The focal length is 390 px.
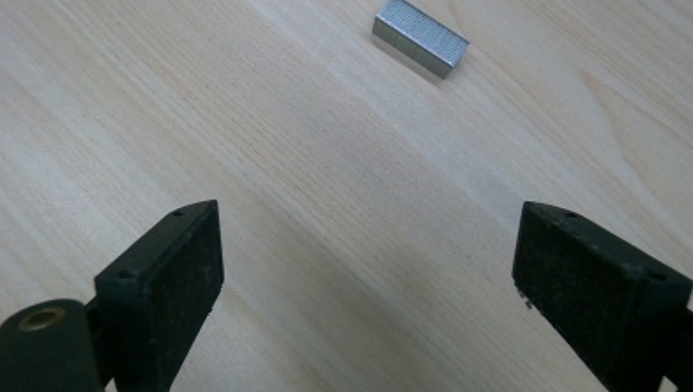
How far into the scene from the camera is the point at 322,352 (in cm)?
12.9

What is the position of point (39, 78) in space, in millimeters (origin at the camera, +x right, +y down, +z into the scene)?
(-114, -44, 138)

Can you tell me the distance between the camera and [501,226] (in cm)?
14.0

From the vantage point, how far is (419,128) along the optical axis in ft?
0.47

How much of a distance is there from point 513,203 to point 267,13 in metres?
0.12

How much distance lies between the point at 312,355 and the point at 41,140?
123 mm

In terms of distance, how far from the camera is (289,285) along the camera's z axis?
13.2 centimetres

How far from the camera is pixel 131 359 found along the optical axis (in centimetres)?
6.3

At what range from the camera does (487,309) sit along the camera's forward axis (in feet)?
0.44

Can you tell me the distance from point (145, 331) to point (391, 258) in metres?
0.09

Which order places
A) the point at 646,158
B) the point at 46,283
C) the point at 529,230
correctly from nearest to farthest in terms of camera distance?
the point at 529,230 < the point at 46,283 < the point at 646,158

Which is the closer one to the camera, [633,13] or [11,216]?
[11,216]

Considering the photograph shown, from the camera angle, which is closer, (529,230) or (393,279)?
(529,230)

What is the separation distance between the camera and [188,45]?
0.472 feet

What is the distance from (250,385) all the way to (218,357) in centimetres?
1.4

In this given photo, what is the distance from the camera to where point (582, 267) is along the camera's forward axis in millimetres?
73

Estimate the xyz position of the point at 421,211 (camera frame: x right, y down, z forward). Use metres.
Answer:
(0.027, 0.005, 0.139)

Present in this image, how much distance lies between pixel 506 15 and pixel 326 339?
143 millimetres

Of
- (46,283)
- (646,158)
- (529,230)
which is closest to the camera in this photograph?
(529,230)

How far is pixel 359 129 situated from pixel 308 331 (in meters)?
0.07

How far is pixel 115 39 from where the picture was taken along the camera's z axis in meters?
0.14

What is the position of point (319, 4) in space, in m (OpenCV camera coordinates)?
(-0.011, -0.075, 0.151)
